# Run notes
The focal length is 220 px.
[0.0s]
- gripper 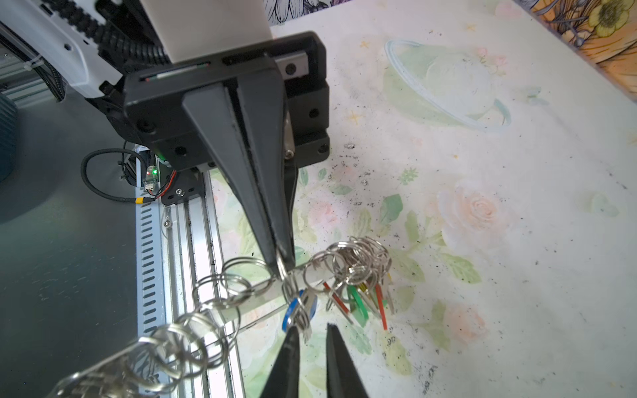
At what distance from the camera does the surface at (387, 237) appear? ~32cm
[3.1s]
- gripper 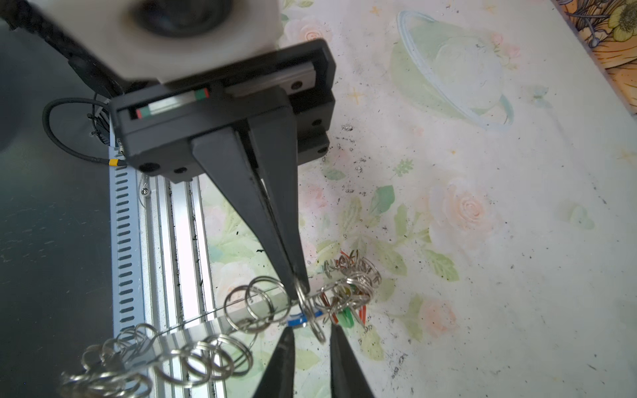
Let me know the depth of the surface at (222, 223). ~32cm
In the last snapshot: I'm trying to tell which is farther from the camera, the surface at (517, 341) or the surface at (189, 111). The surface at (517, 341)
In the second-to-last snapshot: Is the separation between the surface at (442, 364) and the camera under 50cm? Yes
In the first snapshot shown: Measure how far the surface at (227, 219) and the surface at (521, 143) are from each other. ~48cm
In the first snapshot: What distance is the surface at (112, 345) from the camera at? ~30cm
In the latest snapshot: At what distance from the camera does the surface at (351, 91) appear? ~38cm
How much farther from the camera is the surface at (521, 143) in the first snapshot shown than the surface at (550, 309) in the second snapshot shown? 6cm
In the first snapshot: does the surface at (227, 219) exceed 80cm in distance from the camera No
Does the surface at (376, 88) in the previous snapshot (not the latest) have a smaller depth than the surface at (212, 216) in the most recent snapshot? No
